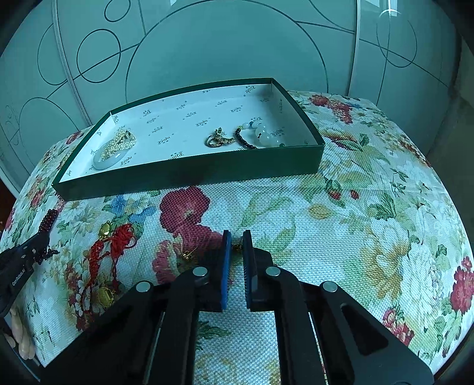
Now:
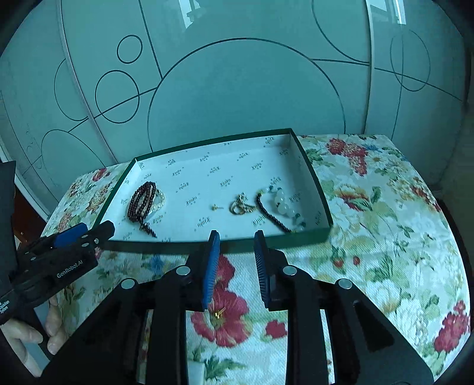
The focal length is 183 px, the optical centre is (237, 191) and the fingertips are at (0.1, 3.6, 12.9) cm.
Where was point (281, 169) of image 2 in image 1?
[262, 111]
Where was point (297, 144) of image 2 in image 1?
[279, 89]
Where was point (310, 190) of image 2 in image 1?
[295, 123]
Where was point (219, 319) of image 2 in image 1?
[189, 263]
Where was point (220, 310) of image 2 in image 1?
[190, 251]
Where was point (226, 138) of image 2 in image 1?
[204, 85]
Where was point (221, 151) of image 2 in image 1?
[199, 99]
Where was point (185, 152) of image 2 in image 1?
[162, 101]
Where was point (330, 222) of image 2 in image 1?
[321, 143]
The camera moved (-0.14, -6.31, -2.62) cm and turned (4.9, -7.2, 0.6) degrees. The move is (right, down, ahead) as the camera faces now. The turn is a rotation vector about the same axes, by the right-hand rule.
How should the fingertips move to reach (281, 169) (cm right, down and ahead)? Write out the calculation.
Match in image 1: (262, 111)
Lens distortion: too large to triangulate
Depth ≈ 28.4 cm
Right of the camera ≈ 7.0 cm
Down from the camera ≈ -3.5 cm
From the fingertips = (right, down, depth) − fingertips = (7.0, -3.5, 28.4) − (0.1, 3.6, 12.9) = (6.9, -7.1, 15.5) cm
Between the fingers? no
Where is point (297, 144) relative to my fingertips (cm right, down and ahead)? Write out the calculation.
Match in image 1: (279, 89)
Lens distortion: too large to triangulate
Depth ≈ 27.8 cm
Right of the camera ≈ 9.8 cm
Down from the camera ≈ -7.5 cm
From the fingertips = (right, down, depth) − fingertips = (9.8, -7.5, 27.8) − (0.1, 3.6, 12.9) = (9.7, -11.1, 14.9) cm
Between the fingers? no
